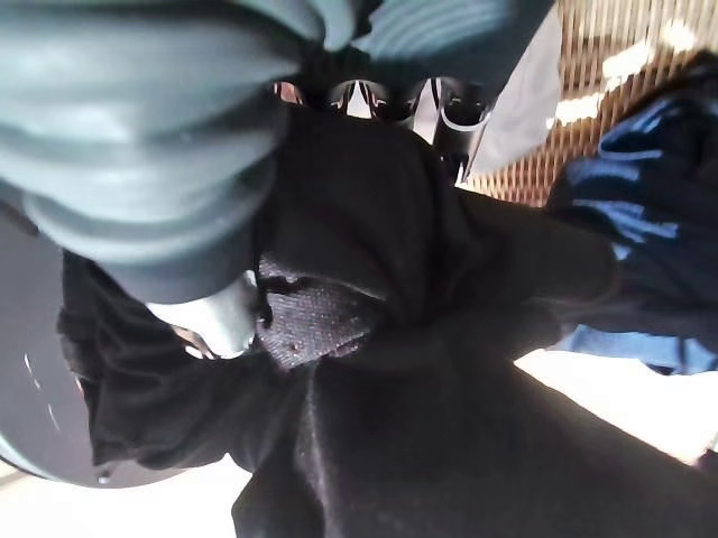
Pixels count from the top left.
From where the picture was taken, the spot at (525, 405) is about 0.066 m away.
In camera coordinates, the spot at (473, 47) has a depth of 0.074 m.
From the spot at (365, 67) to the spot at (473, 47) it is 0.023 m.
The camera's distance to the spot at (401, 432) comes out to 0.064 m.
